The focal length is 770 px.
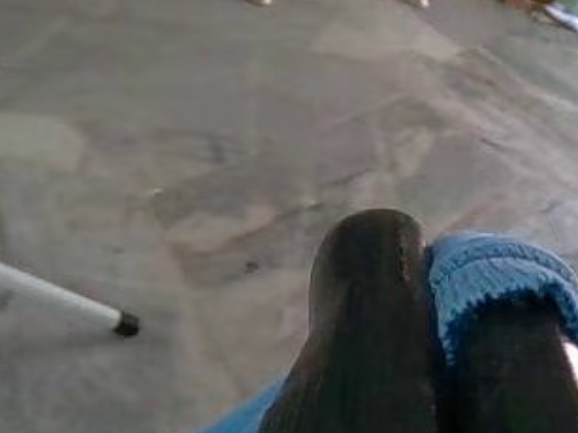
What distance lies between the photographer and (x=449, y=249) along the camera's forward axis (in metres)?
0.080

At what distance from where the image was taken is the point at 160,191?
3.901ft

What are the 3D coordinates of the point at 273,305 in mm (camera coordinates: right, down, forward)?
(-19, 126, 1088)

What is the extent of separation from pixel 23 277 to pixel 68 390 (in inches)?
5.44

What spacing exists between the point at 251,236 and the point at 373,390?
1121 mm

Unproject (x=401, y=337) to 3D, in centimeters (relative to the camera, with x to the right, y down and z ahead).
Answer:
(1.0, 1.1, 6.6)

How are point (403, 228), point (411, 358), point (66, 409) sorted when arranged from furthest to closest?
point (66, 409), point (403, 228), point (411, 358)

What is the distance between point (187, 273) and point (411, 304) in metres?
1.024

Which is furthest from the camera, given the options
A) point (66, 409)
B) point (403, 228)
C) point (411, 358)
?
point (66, 409)

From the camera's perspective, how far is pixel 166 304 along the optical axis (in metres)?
1.031

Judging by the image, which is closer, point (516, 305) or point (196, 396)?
point (516, 305)

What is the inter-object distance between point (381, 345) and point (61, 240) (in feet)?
3.415

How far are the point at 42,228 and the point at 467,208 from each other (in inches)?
29.88

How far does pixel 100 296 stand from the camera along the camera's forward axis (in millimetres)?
1008

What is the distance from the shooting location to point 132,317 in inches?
38.14

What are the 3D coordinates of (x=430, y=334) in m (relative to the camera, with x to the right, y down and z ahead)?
(0.013, 0.011, 0.068)

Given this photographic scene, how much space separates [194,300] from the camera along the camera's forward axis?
1.051 meters

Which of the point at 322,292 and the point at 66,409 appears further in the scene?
the point at 66,409

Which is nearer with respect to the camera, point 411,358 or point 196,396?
point 411,358

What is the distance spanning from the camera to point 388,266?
0.247 feet

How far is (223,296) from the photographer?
1.072m

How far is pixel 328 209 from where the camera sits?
4.214 ft

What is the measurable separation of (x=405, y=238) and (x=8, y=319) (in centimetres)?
93.9
